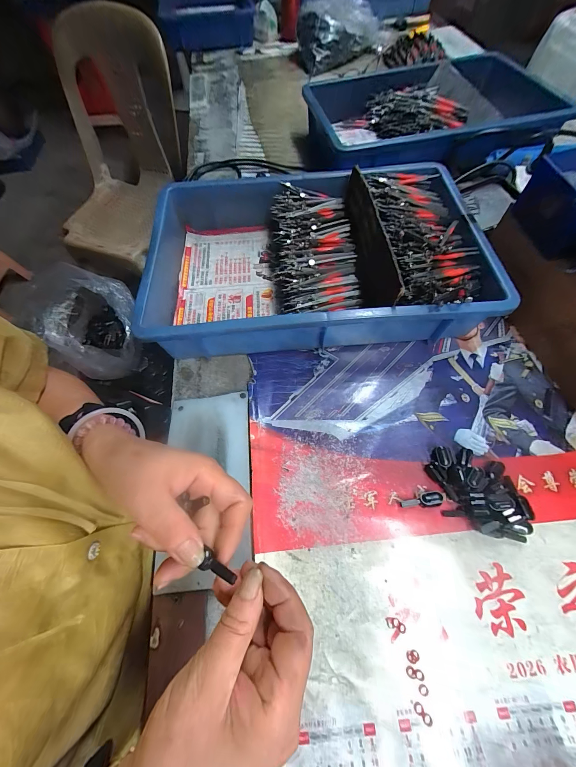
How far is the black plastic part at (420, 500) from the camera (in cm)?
29.3
